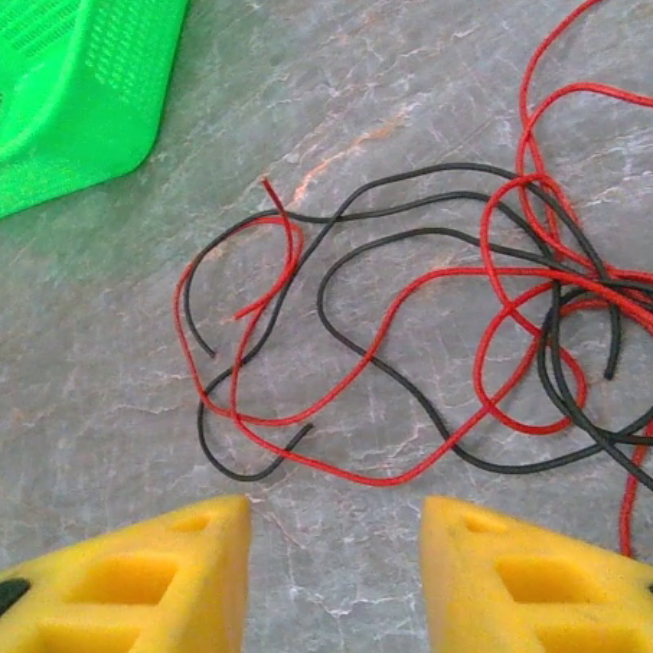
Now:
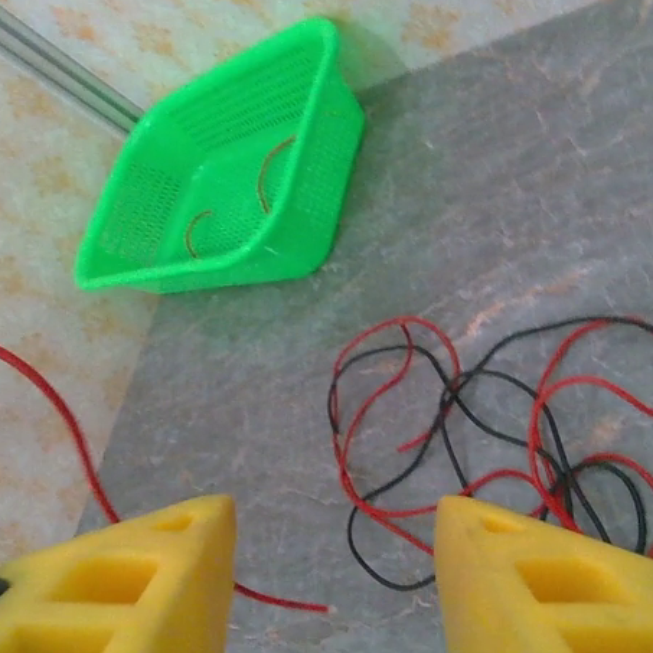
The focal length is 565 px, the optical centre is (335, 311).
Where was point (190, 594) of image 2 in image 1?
on the gripper
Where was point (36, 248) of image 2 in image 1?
out of view
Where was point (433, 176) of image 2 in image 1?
[258, 39]
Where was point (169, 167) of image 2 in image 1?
out of view
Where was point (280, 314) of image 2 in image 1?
[108, 219]
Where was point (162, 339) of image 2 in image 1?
out of view
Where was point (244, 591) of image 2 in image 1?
[75, 525]
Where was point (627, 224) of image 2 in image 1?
[453, 48]
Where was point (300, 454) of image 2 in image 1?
[130, 365]
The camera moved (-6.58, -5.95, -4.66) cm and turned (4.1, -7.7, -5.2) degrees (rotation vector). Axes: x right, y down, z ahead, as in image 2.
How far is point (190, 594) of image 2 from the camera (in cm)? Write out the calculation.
Match in image 1: it moves with the camera, so can't triangulate
Depth by eye ≈ 6.7 cm
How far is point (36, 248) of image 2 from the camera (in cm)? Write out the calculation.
Match in image 1: out of view, so can't triangulate
Depth by eye ≈ 68.0 cm
